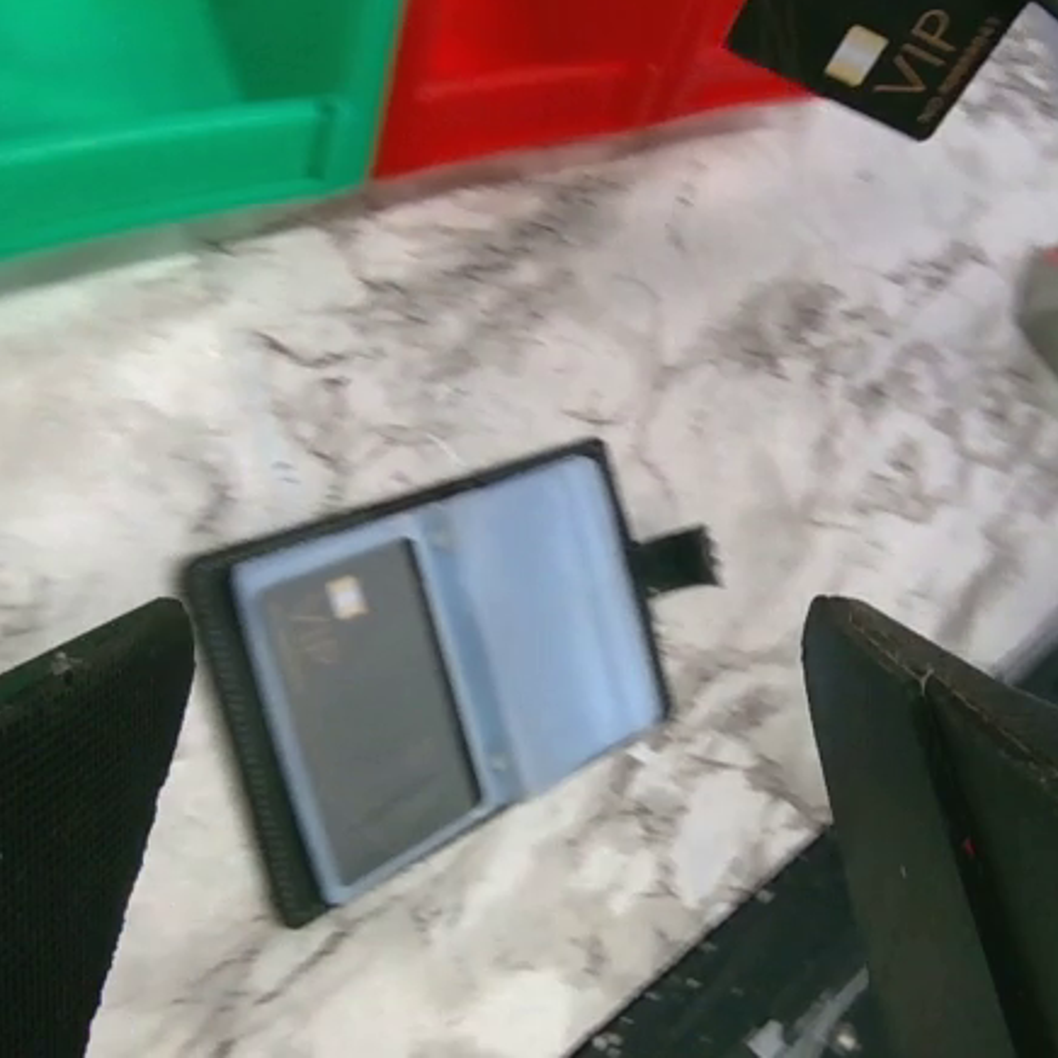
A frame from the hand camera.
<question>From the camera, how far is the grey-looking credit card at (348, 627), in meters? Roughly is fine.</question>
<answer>0.29 meters</answer>
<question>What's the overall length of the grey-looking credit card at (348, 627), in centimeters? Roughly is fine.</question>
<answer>9 centimeters</answer>
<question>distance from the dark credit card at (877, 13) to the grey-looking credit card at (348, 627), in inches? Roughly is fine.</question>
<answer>8 inches</answer>
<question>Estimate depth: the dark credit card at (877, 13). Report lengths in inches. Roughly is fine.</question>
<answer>9 inches</answer>
